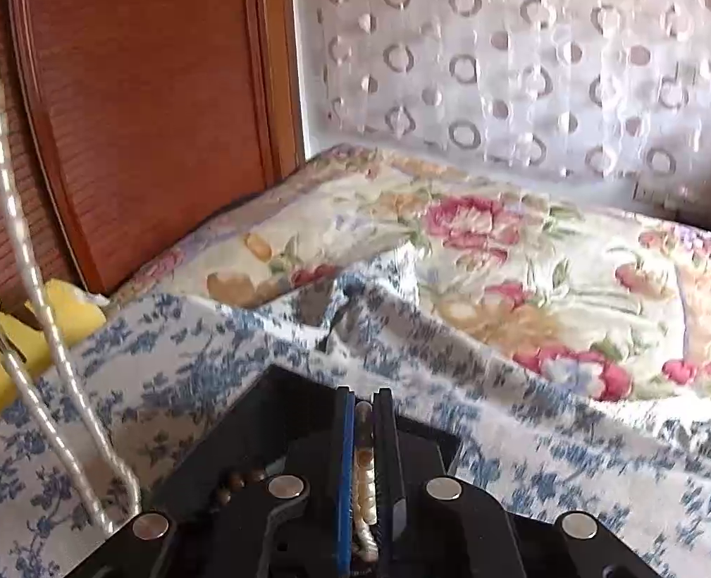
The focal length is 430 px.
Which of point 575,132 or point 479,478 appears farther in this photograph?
point 575,132

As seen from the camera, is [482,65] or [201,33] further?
[482,65]

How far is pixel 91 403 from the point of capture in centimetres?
31.2

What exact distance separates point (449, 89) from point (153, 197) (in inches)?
56.80

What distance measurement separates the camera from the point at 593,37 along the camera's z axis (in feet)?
4.544

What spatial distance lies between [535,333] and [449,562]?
74.2 centimetres

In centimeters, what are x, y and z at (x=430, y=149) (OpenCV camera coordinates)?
(37.1, -68.9, 205.3)

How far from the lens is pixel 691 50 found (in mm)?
1172

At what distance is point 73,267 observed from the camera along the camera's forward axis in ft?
2.767

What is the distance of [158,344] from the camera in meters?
0.370

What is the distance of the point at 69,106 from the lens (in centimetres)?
69.9

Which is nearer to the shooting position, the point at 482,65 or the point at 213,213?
the point at 213,213

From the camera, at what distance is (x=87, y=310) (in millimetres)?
598

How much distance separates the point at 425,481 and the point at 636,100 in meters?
1.987

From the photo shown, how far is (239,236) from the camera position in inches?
37.23

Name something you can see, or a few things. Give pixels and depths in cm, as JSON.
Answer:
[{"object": "black tray", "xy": [253, 419], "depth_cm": 25.4}]

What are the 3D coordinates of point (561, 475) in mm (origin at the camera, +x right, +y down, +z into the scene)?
(133, 121, 240)

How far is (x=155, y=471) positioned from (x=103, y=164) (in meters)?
0.817
